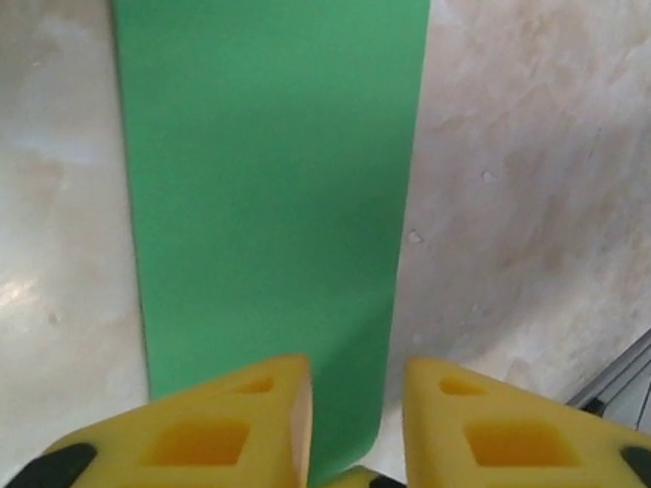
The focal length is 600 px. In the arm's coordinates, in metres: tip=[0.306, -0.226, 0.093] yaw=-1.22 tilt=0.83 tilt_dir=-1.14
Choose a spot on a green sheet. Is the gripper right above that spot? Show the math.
Green sheet: at (269, 86)
Going straight down, the gripper lands at: (116, 223)
Error right in the image: about 0.046 m
Error up in the image: about 0.026 m
Image right, in the arm's axes = (cos(yaw), sin(yaw)) = (cos(-1.22), sin(-1.22)) = (0.344, -0.939)
Image up, in the arm's axes = (-sin(yaw), cos(yaw)) = (0.939, 0.344)
Move = error right * image right + error up * image up = 0.046 * (0.344, -0.939) + 0.026 * (0.939, 0.344) = (0.040, -0.034) m
New position = tip + move = (0.306, -0.226) + (0.040, -0.034) = (0.346, -0.260) m
Length of the move = sqrt(0.040^2 + (-0.034)^2) = 0.052 m
Lined up (within 0.02 m)? 0.052 >= 0.02, so no
